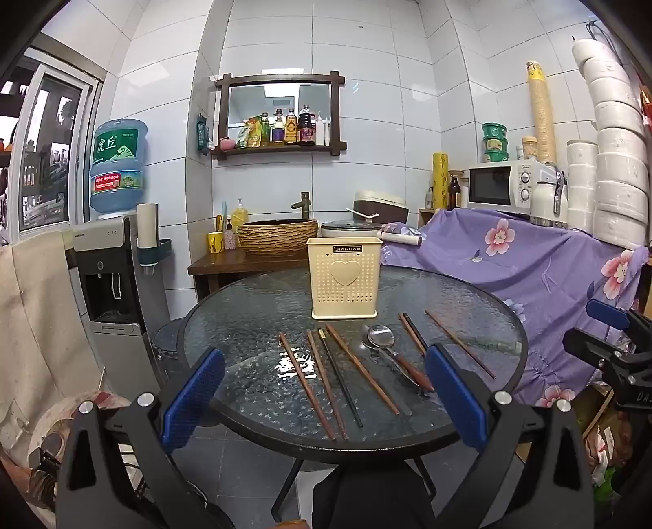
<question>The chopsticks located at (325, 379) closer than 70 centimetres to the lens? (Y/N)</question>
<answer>Y.</answer>
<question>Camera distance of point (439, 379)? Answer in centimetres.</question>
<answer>The depth is 9.4 centimetres.</answer>
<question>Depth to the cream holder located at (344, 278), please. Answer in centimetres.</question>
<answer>Approximately 48.3 centimetres.</answer>
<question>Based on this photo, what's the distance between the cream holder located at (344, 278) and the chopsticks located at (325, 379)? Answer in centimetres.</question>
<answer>Approximately 21.6 centimetres.</answer>
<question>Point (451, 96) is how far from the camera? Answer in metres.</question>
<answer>Its depth is about 1.185 metres.</answer>
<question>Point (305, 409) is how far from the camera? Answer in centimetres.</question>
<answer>Looks like 26.8 centimetres.</answer>
